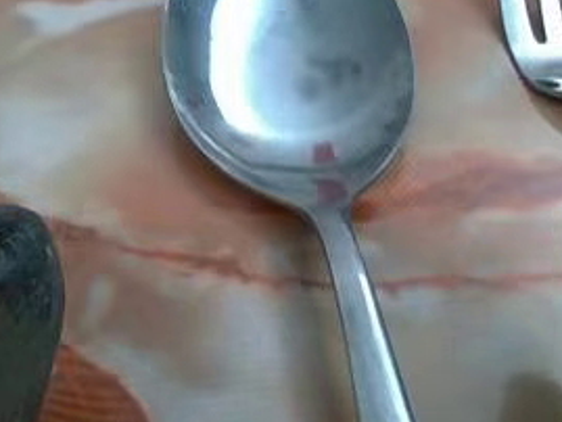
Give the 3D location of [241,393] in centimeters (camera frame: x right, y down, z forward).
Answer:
(-0.5, 2.4, 11.0)

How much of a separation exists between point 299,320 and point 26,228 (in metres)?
0.041

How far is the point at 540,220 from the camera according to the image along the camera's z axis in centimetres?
13.3

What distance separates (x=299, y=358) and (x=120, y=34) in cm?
7.3

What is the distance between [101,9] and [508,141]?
77 millimetres

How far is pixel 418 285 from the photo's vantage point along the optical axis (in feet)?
0.404

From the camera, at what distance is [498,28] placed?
161 mm

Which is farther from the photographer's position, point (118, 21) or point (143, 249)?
point (118, 21)

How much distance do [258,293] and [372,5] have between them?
5.5 centimetres

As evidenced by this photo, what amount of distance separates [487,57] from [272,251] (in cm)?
5.8

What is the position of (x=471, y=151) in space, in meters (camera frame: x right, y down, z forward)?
(0.030, -0.009, 0.140)

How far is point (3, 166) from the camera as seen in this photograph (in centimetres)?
13.4

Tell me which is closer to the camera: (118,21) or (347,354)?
(347,354)

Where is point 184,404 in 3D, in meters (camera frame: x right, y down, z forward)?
(-0.013, 0.025, 0.109)

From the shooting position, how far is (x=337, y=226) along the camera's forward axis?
124mm

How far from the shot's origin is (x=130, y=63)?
150mm

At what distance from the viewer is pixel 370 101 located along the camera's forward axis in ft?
0.456

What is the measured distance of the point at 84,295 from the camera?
0.120m

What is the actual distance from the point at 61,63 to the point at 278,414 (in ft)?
0.253

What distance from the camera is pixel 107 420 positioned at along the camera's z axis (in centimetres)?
10.7
